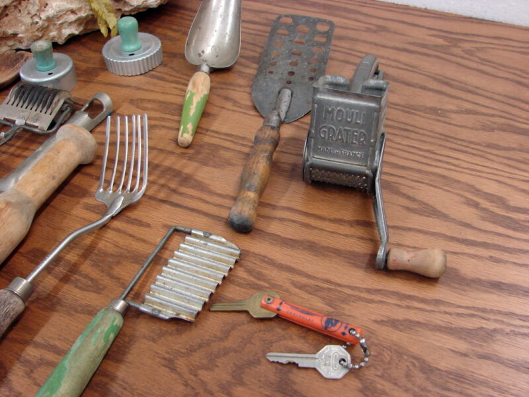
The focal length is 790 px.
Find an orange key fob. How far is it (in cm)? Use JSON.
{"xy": [311, 319], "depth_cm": 54.5}
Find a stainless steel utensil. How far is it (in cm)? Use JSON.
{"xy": [280, 100], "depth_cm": 69.5}
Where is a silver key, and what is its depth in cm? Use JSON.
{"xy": [318, 360], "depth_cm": 53.7}
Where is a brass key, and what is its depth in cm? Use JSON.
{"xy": [247, 306], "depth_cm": 56.0}
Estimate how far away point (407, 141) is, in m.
0.685
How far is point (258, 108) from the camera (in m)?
0.708
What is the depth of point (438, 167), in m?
0.661
